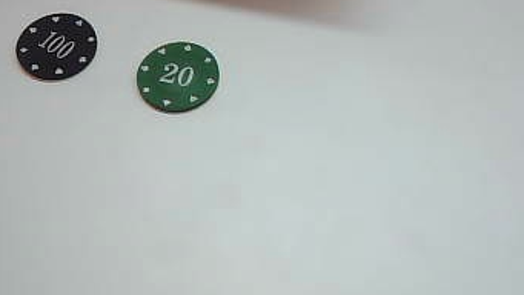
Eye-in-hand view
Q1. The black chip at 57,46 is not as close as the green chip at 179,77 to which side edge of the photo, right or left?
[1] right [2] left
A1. 1

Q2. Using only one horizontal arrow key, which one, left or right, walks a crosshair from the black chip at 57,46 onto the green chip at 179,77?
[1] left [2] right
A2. 2

